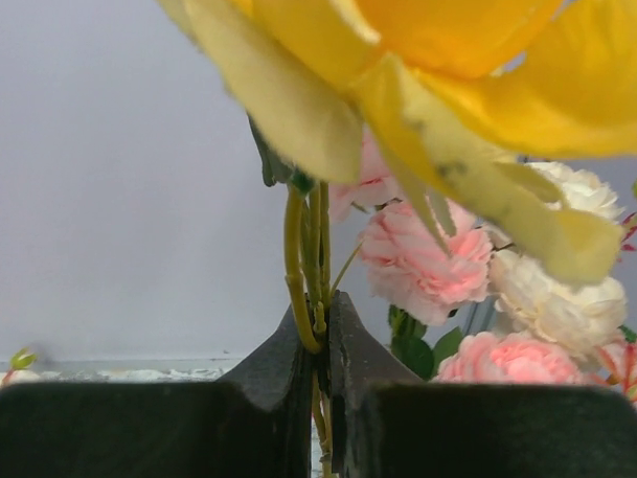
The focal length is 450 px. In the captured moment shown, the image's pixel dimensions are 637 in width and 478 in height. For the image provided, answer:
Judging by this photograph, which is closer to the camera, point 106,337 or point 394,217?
point 394,217

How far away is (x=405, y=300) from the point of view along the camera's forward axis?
24.6 cm

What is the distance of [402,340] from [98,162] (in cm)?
37.1

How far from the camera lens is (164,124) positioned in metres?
0.45

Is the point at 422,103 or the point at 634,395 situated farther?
the point at 634,395

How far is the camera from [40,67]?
0.41m

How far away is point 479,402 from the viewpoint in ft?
0.11

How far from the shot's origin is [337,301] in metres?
0.13

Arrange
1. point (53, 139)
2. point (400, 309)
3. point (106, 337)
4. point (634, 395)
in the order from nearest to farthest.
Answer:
point (634, 395) < point (400, 309) < point (53, 139) < point (106, 337)

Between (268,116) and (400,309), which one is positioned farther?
(400,309)

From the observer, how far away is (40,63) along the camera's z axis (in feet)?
1.35

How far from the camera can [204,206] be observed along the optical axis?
508 mm

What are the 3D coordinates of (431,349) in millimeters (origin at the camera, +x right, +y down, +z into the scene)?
(68, 67, 269)

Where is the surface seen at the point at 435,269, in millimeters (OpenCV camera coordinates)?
(60, 16, 229)

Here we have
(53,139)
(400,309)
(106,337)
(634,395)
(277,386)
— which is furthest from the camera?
(106,337)

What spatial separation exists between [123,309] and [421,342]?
1.551 ft

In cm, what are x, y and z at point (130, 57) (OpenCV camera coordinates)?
(-17.0, -16.4, 41.0)

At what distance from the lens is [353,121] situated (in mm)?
81

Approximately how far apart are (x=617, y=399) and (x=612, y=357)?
0.667 feet

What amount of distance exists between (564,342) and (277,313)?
44.7 centimetres

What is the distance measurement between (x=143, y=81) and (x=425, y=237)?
325 millimetres

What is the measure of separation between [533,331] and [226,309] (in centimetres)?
46.1

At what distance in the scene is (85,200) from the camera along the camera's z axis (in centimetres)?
49.9
